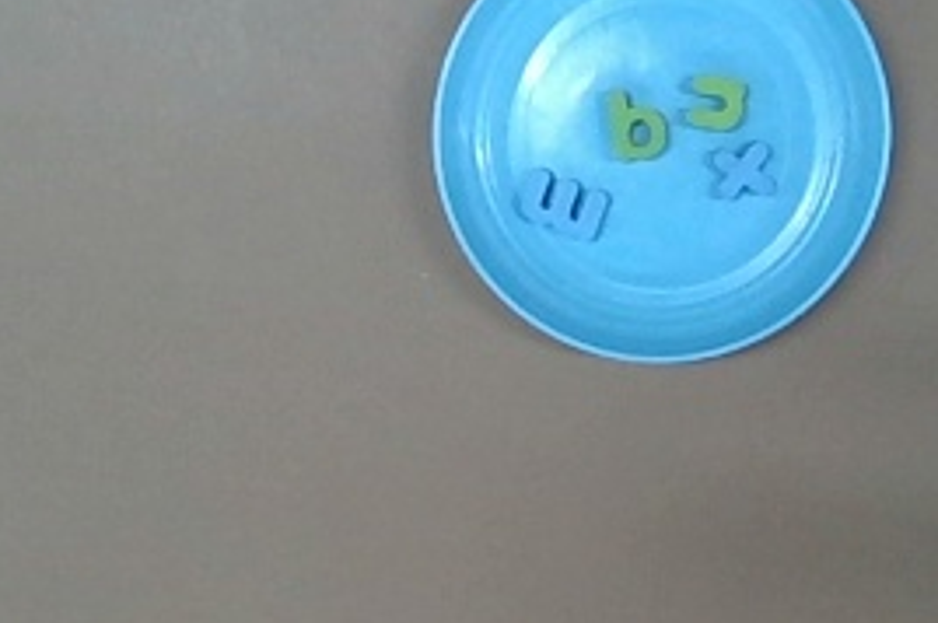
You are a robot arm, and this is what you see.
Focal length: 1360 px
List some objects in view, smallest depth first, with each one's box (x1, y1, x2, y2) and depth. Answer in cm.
green letter: [682, 74, 749, 133]; 60.6 cm
green letter: [606, 91, 668, 161]; 61.1 cm
blue letter: [518, 168, 612, 242]; 61.7 cm

